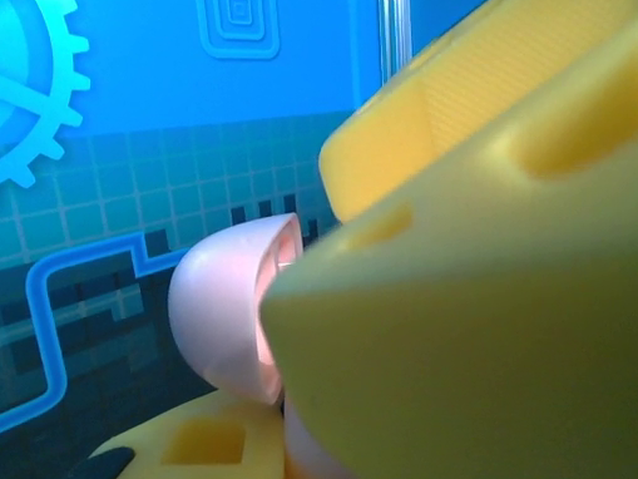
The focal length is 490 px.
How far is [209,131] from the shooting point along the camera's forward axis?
1.918 ft

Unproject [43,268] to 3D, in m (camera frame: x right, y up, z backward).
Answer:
(-0.264, -0.028, -0.484)

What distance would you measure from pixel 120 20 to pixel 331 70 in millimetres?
300

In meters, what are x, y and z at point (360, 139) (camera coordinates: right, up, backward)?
(0.007, 0.016, -0.078)

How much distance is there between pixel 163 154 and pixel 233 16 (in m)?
0.190

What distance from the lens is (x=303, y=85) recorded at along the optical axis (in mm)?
671

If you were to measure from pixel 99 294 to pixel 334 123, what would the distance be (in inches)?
15.43

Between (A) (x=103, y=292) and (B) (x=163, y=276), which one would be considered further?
(B) (x=163, y=276)

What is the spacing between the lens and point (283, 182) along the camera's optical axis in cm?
67.2

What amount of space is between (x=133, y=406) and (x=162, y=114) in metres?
0.327

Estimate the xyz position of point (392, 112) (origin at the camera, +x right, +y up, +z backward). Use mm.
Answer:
(12, 20, -76)

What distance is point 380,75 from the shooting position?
2.534 ft

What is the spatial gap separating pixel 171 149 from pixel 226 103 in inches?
3.62

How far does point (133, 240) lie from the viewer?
0.541m

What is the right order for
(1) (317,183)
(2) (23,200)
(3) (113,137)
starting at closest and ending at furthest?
(2) (23,200) < (3) (113,137) < (1) (317,183)

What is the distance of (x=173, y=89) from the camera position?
54.7cm

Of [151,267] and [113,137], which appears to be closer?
[113,137]

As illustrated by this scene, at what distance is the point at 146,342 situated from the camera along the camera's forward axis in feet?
1.860

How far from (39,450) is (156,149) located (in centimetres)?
32.3

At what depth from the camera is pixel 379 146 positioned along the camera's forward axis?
78 millimetres

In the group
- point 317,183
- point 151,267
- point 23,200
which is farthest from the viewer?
point 317,183

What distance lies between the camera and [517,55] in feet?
0.231

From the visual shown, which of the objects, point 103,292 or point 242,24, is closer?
point 103,292
